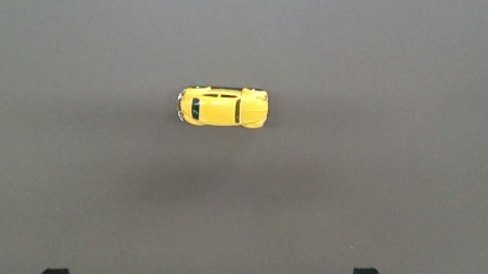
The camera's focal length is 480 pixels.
Estimate depth: the yellow beetle car. Tell me briefly. -> Depth: 22.0 inches.
width check, the yellow beetle car vs 3 inches: is it wider -> No
Along whichever side is longest, how long is the yellow beetle car? Answer in a sentence. -> I'd say 4.2 inches.
